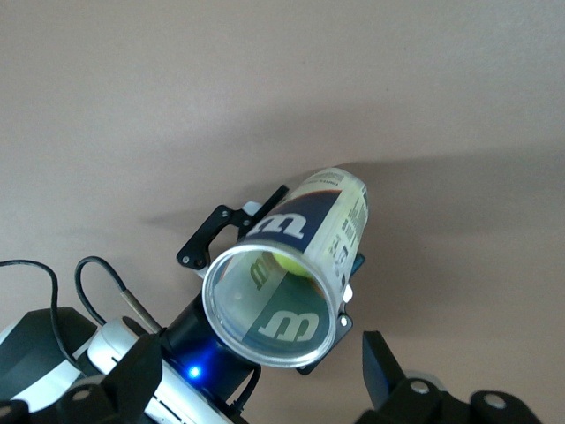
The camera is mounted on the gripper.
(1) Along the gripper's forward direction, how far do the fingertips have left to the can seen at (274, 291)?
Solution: Approx. 0.067 metres
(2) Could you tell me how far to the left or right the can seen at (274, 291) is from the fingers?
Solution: Right 0.004 metres
